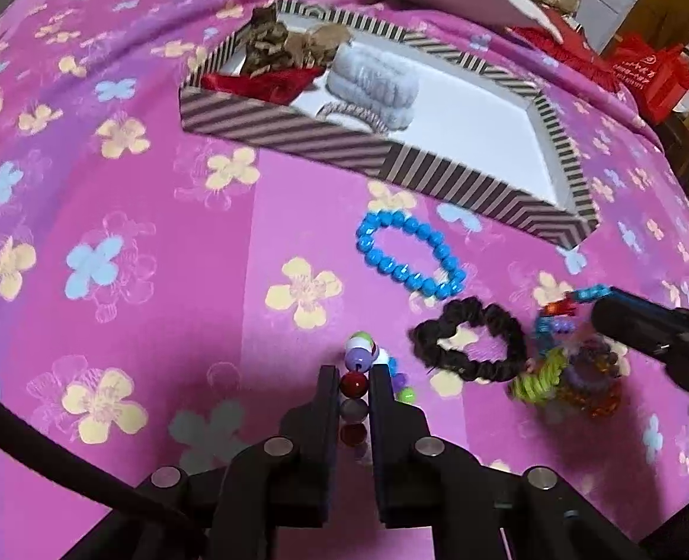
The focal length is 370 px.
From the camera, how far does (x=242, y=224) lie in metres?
0.20

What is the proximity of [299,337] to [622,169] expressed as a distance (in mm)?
549

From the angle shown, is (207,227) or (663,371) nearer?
(207,227)

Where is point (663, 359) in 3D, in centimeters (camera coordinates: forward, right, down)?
(10.7, 13.4, 3.3)

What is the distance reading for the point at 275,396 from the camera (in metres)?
0.16

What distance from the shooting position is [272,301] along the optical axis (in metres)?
0.19

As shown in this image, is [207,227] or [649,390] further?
[649,390]

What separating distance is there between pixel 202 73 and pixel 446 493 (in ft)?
0.91

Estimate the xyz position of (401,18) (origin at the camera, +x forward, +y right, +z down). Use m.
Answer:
(0.441, 0.082, -0.393)

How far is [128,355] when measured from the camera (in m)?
0.15

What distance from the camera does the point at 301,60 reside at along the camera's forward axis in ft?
0.82

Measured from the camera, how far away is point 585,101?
0.53 meters

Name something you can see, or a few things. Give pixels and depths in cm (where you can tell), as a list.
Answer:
- red bag (651, 74)
- pink bedspread (130, 193): 19.5 cm

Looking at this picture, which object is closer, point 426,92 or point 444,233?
point 444,233

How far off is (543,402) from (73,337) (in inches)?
10.69

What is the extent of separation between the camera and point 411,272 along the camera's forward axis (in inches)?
8.44

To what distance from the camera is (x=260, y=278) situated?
7.50 inches

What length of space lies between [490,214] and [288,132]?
15.7cm
